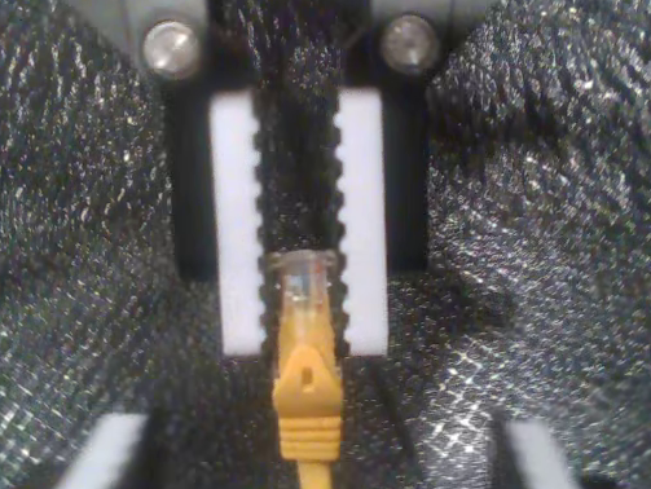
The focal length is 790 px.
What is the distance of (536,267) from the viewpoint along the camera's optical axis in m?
0.385

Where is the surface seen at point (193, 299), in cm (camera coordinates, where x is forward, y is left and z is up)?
(39.7, 6.6, -2.8)

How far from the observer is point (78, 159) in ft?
1.331

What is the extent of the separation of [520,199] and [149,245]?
186 mm

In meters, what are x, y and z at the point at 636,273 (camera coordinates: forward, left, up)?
(0.381, -0.149, -0.014)

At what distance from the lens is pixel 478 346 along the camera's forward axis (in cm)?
38.7

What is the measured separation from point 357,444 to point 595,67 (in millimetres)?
217

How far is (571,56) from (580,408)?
170mm

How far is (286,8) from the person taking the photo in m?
0.397

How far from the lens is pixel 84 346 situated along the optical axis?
40.2cm

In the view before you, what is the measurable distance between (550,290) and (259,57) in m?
0.184

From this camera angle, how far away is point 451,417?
388mm

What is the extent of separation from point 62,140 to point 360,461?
0.728 feet

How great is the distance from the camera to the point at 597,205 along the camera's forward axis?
38.2 cm

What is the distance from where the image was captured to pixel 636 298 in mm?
380

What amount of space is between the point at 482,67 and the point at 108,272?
8.36 inches

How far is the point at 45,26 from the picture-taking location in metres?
0.411

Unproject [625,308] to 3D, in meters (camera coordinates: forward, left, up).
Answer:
(0.381, -0.144, -0.031)
